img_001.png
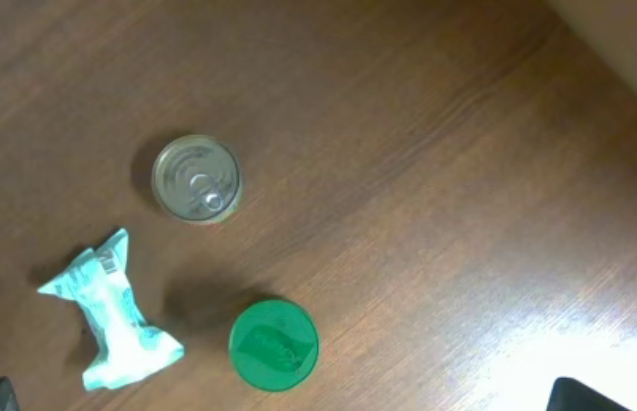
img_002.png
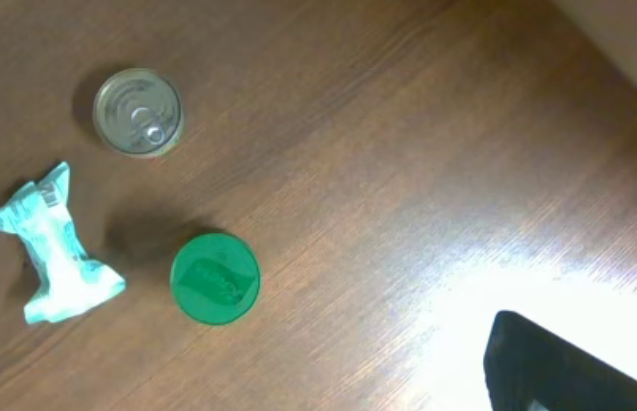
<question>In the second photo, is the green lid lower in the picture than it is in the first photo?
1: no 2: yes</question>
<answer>1</answer>
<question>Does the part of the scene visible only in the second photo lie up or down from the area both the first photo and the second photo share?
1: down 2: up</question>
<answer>1</answer>
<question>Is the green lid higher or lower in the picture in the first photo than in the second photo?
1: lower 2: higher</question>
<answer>1</answer>
